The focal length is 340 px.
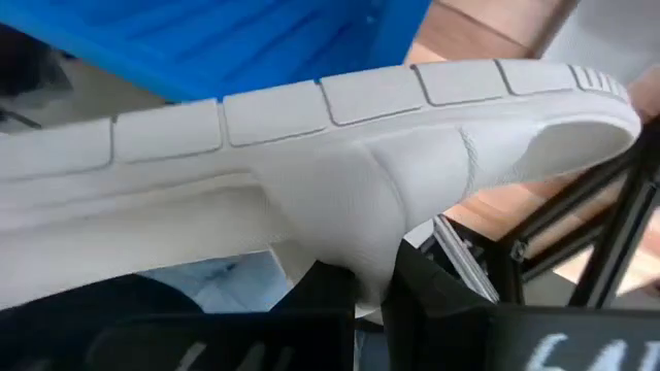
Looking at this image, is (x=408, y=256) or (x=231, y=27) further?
(x=231, y=27)

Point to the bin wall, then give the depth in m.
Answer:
(259,42), 0.254 m

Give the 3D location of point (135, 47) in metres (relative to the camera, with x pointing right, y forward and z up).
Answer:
(-0.132, 0.217, 0.091)

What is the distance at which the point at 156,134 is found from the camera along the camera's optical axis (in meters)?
0.080

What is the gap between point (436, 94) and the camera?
89 millimetres

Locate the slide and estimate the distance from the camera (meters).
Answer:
(310, 155), 0.082 meters

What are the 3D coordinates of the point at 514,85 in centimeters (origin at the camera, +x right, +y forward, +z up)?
(5.0, 9.2, 2.8)

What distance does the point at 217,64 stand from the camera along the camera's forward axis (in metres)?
0.225

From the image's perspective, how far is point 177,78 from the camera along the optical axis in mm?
209

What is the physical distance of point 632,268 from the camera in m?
0.427

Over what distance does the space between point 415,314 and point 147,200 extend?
0.067 metres

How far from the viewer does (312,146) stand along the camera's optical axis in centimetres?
8.2

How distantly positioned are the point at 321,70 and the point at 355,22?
0.102 meters

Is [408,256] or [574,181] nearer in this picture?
[408,256]

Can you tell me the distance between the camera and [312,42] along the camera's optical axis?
0.272 metres

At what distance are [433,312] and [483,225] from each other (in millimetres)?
443

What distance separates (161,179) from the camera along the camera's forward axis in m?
0.079

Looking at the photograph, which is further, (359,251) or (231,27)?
(231,27)
